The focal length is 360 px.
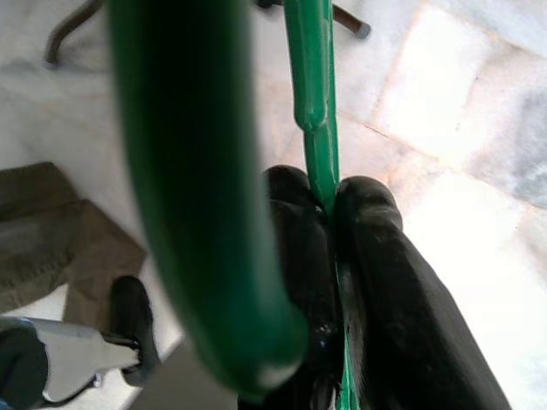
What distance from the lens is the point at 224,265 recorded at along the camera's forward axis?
6.5 centimetres

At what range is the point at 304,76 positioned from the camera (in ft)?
0.226

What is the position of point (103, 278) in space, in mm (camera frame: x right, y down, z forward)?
(-311, 135, 648)

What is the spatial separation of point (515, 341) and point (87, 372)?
2.152 feet

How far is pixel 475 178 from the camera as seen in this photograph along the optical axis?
622 mm

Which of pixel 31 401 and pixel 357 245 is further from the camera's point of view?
pixel 31 401

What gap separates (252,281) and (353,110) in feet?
2.049

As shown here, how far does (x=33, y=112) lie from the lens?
2.353 ft

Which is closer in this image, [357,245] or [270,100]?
[357,245]

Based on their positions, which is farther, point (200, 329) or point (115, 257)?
point (115, 257)

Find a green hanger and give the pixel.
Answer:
[310,75]

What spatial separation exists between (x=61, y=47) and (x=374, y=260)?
849mm

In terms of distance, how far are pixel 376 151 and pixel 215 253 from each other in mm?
614

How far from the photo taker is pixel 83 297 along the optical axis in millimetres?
642

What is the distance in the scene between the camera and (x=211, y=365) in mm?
68

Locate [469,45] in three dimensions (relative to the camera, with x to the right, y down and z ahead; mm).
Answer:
(354, -288, 638)

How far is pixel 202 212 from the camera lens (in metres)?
0.062

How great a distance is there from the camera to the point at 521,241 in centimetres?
61.2
